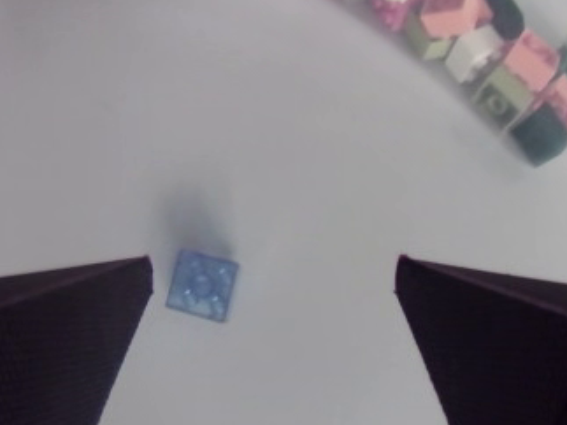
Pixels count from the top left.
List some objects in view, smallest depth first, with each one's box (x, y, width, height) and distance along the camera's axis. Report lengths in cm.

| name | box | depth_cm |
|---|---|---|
| pink toy block | [504, 30, 56, 63] | 17.7 |
| blue toy block | [167, 249, 72, 72] | 19.3 |
| white toy block | [444, 25, 62, 59] | 21.2 |
| green toy block | [472, 65, 62, 65] | 22.2 |
| green toy block | [404, 12, 49, 49] | 24.7 |

